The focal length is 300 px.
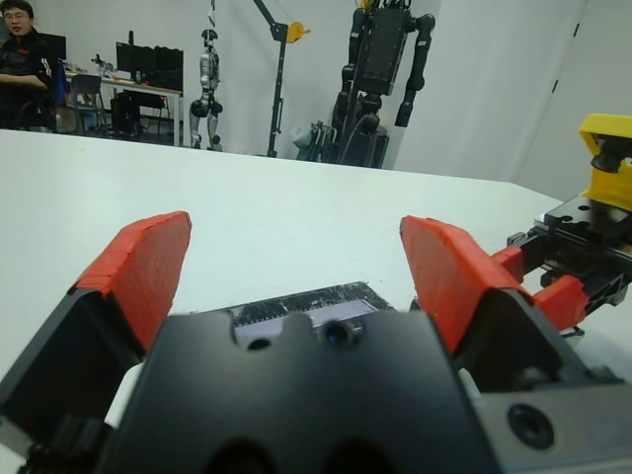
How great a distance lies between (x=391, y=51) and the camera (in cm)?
161.1

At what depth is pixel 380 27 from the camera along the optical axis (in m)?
1.567
